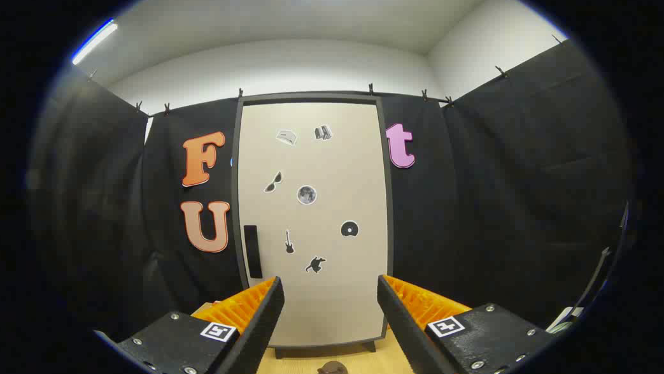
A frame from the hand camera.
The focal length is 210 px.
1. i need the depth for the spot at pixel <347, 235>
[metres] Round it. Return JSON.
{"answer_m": 0.32}
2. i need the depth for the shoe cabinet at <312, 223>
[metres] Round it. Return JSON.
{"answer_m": 0.31}
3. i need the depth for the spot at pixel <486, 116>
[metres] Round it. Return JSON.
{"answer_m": 0.73}
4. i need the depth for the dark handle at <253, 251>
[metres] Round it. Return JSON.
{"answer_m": 0.29}
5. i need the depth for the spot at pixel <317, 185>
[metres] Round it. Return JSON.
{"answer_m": 0.32}
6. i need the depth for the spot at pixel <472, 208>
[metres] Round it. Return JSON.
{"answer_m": 0.84}
